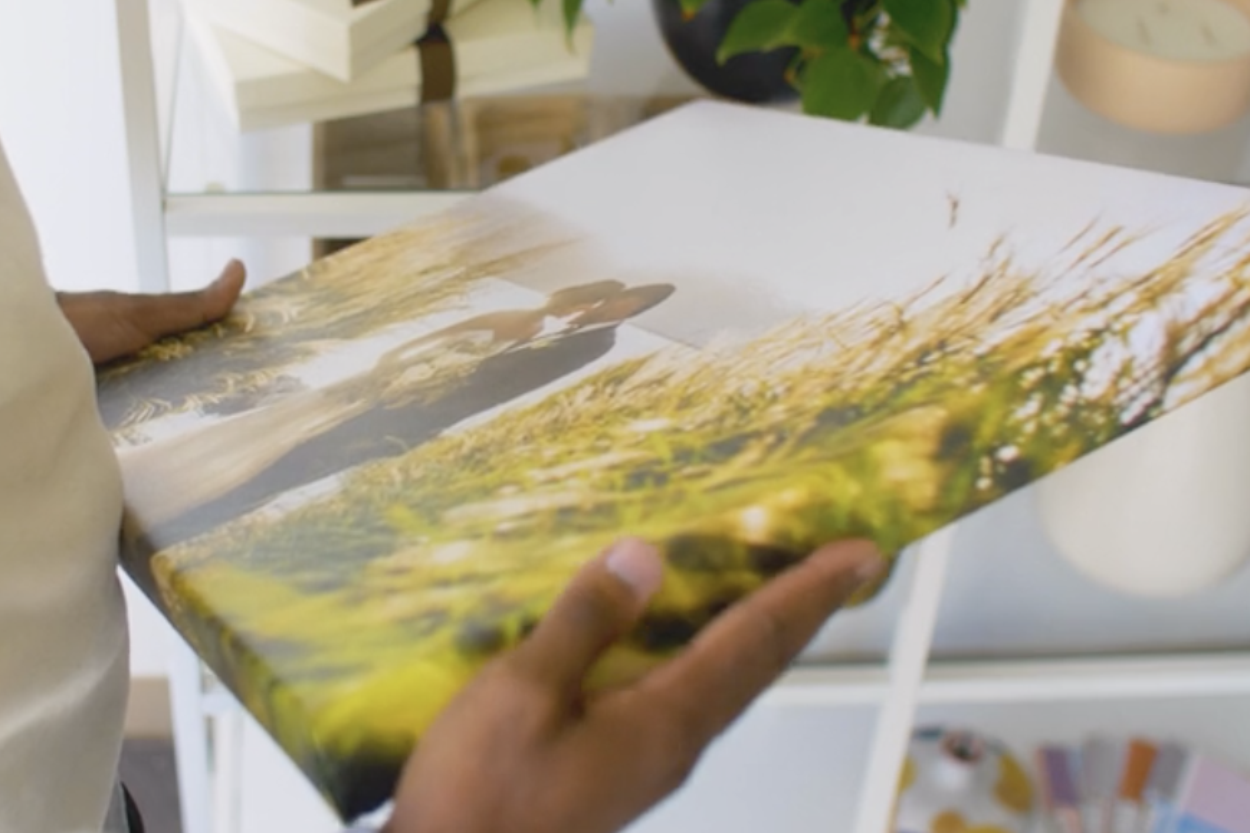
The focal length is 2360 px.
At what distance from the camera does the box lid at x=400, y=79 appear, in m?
1.393
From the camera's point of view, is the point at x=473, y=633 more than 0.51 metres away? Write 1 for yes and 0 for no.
1
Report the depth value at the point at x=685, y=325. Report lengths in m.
1.053
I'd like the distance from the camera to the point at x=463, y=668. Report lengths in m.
0.925
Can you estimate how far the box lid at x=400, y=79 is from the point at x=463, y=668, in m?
0.544
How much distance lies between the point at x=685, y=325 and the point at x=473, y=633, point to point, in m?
0.196
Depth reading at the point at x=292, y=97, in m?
1.380
